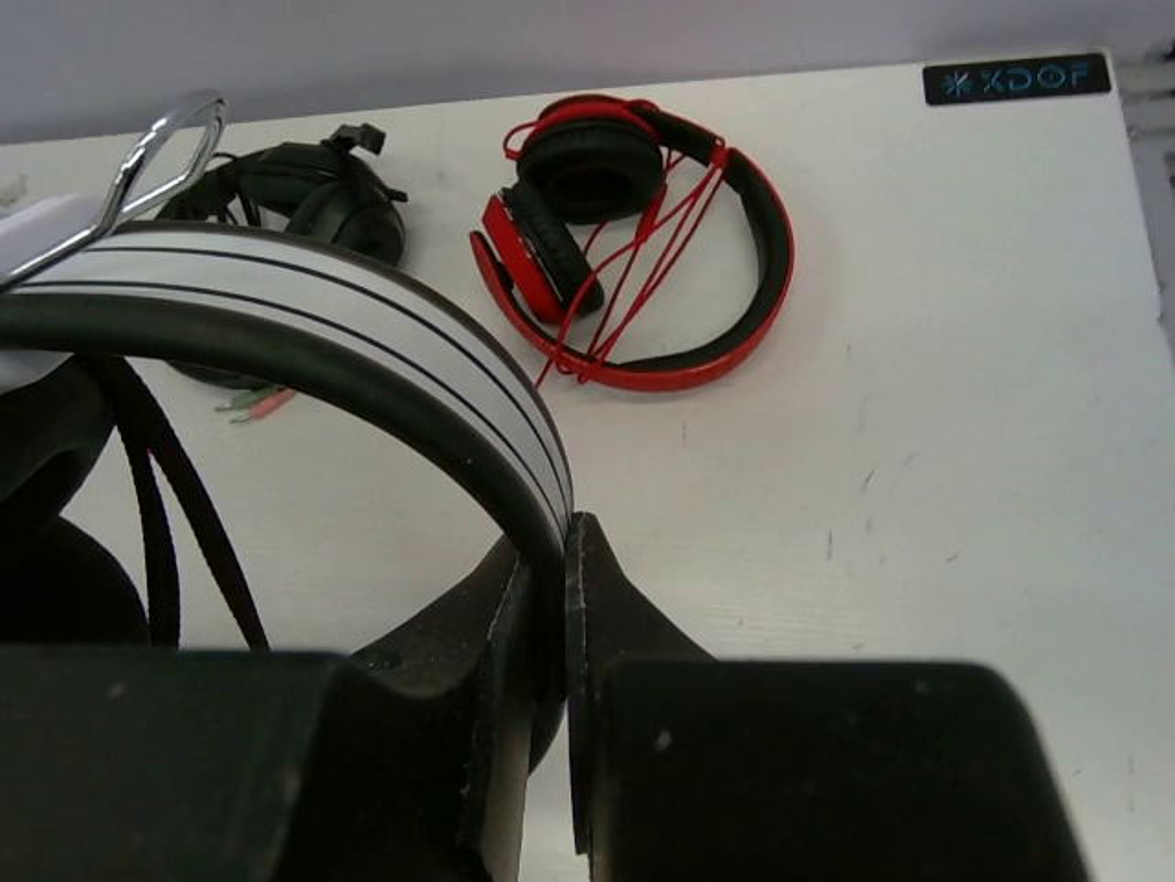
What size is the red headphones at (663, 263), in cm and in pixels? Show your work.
Physical span ≈ 16.7 cm
Endpoints: (503, 190), (775, 315)
Span in pixels = √((775 - 503)² + (315 - 190)²) = 299 px
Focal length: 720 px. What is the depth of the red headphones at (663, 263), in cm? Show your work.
Distance from the camera = focal length · physical span / span in pixels = 720 · 16.7 / 299 = 40.2 cm
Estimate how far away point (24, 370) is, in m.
0.096
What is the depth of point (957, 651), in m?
0.369
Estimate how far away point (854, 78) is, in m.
0.483
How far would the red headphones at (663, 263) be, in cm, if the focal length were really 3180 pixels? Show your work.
Distance from the camera = focal length · physical span / span in pixels = 3180 · 16.7 / 299 = 177.6 cm
